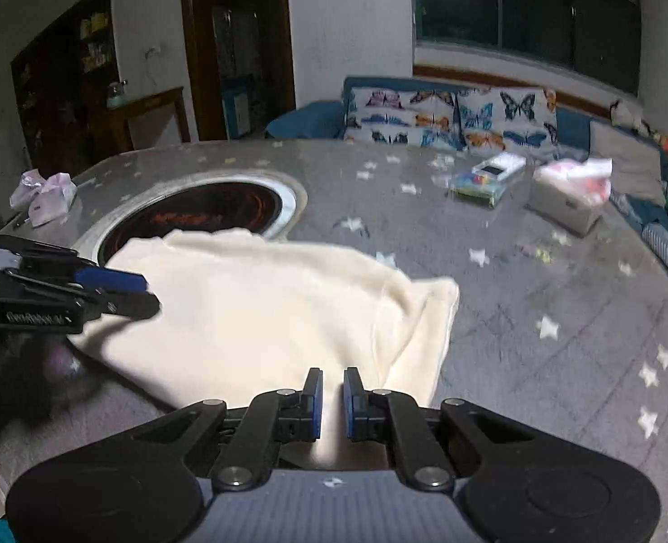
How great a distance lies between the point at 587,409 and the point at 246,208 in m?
0.394

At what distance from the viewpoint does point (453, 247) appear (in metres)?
0.297

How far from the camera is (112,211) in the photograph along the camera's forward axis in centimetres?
43.1

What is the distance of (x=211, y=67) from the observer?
7.361 ft

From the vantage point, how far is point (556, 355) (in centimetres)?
18.9

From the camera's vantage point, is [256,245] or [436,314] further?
[256,245]

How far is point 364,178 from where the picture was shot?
17.42 inches

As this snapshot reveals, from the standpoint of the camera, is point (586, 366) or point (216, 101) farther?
point (216, 101)

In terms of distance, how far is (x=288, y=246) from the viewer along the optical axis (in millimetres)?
260

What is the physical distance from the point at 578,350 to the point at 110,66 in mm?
3662

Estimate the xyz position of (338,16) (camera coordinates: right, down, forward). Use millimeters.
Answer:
(27, -1635, 1684)

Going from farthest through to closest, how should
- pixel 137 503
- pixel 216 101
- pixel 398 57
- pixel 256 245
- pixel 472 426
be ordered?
pixel 216 101, pixel 398 57, pixel 256 245, pixel 472 426, pixel 137 503

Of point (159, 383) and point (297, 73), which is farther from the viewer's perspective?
point (297, 73)

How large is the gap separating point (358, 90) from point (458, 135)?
2.106ft

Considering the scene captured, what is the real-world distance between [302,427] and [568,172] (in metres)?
0.418

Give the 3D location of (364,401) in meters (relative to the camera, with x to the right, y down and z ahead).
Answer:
(0.010, 0.041, 0.100)

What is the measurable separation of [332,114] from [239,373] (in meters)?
1.757

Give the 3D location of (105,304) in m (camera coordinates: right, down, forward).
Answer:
(-0.142, 0.018, 0.172)

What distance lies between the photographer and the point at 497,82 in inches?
72.40

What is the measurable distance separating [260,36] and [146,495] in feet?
14.437

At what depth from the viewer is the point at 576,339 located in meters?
0.197

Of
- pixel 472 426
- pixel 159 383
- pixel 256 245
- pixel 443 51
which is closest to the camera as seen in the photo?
pixel 472 426

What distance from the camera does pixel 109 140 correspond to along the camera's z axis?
185.4 cm
